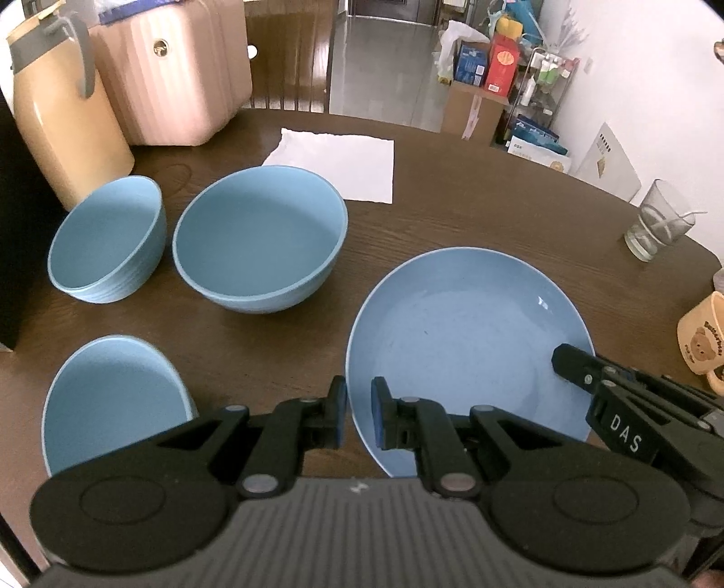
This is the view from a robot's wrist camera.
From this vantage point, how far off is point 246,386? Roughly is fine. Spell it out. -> Eleven inches.
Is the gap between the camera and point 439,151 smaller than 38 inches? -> Yes.
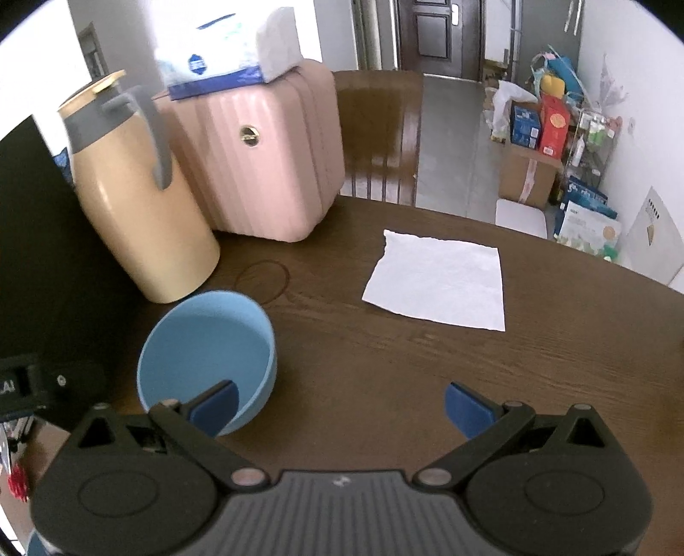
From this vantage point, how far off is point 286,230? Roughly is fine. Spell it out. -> Sixteen inches.
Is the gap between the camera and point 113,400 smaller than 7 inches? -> No.
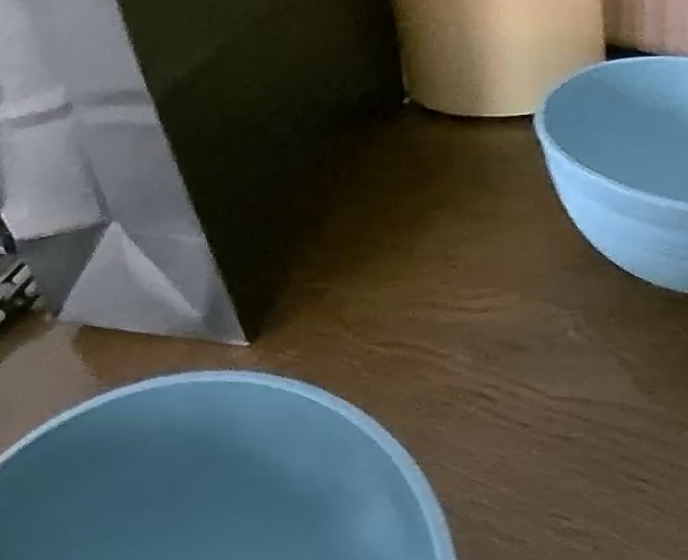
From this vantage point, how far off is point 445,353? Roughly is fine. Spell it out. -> Twelve inches.
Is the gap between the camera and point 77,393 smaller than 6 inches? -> No.
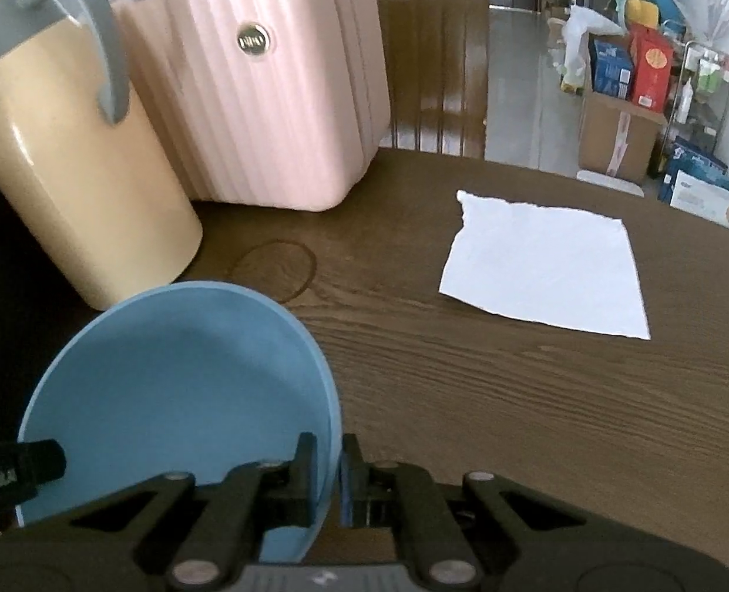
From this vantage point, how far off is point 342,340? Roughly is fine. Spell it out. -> Twelve inches.
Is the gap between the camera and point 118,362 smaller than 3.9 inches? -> No.
